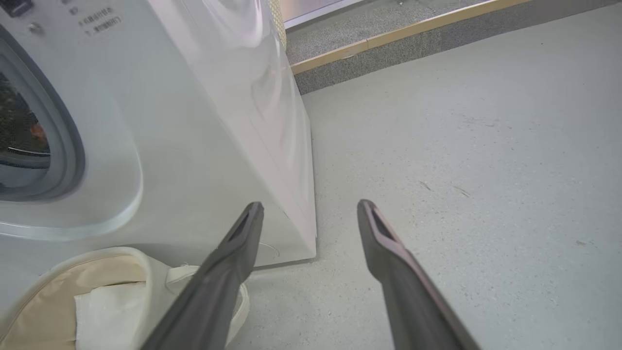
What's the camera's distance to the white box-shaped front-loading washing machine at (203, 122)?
~21.6 centimetres
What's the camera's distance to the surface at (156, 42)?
~16.5 centimetres
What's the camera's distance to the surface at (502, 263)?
~38.3 centimetres
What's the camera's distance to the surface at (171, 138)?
~22.8 centimetres
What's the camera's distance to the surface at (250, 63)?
~32.4 centimetres
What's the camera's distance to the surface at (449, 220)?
~45.4 centimetres
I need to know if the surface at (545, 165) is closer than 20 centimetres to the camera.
no
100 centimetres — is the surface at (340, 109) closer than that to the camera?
yes
